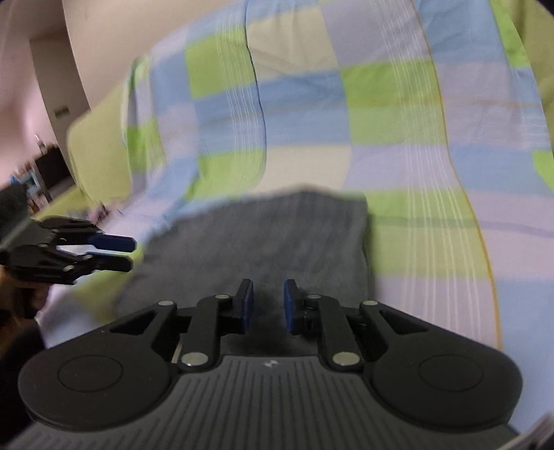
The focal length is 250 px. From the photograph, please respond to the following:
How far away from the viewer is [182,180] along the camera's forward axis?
562 mm

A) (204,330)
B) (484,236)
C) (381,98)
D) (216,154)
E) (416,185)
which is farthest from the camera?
(216,154)

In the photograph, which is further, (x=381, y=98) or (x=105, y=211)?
(x=105, y=211)

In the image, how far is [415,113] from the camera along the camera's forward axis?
0.375 m

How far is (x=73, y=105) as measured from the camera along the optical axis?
5.687 ft

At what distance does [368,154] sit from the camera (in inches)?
15.56

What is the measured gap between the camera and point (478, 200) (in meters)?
0.226

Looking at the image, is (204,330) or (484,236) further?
(484,236)

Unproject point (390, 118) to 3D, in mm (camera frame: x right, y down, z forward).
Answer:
(220, -195, 395)

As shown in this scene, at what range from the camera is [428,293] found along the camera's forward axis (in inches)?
6.41

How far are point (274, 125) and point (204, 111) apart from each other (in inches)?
7.07

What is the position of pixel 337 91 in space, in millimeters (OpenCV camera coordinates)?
(124, -248, 410)

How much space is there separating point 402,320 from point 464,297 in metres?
0.124

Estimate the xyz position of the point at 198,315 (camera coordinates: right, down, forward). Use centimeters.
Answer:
(-2.5, 3.1, 8.1)

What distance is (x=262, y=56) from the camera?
0.410 metres

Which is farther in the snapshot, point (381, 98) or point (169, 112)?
point (169, 112)

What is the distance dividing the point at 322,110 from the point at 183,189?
0.338 metres

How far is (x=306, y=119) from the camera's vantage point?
440mm

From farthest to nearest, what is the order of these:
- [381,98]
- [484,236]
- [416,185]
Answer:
1. [381,98]
2. [416,185]
3. [484,236]

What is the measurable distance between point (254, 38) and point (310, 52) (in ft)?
0.391

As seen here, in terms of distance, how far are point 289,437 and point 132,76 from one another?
2.909 ft

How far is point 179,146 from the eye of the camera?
23.15 inches

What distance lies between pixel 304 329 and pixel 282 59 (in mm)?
466
